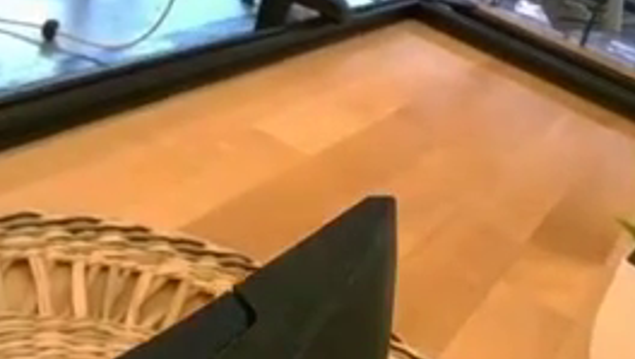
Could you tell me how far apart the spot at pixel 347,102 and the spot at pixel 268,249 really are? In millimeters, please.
I get 208 millimeters.

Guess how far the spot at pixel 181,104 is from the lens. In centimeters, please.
Roughly 52.7 centimeters.

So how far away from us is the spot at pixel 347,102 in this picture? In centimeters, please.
I'd estimate 59.8 centimeters.

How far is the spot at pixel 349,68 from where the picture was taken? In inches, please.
I'd say 25.9 inches.

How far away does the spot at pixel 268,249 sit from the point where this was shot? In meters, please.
Maybe 0.419 meters.

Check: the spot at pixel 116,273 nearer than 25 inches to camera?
Yes.

